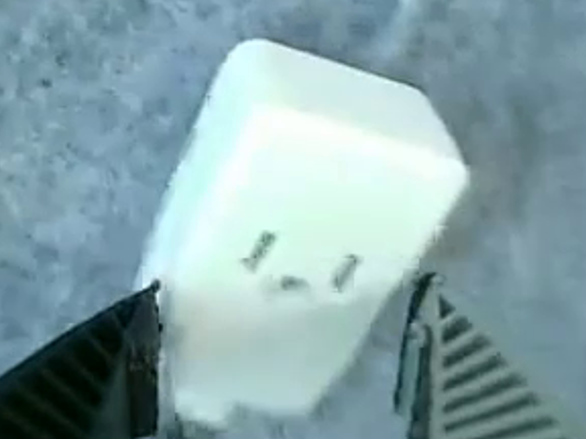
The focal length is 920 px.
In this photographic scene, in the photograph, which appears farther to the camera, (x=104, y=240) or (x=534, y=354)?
(x=534, y=354)

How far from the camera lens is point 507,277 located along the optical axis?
156 millimetres

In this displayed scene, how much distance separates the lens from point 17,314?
13.8cm

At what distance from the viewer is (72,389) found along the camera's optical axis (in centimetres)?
10.9

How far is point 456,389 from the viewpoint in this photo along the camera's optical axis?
108mm

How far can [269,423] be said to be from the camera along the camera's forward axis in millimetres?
161

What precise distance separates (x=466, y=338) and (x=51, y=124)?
61mm

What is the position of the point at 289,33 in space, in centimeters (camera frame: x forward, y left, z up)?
(12.4, 0.0, 2.5)

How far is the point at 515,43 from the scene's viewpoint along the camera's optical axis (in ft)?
0.438

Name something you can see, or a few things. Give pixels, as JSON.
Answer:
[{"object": "white block outlet socket", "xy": [298, 214]}]

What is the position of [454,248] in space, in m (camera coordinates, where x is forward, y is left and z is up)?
(0.150, -0.026, -0.005)

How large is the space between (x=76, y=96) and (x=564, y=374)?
0.102 m

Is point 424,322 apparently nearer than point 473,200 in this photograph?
Yes

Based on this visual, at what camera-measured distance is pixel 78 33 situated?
11.7cm

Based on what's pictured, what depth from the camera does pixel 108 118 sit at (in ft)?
0.408
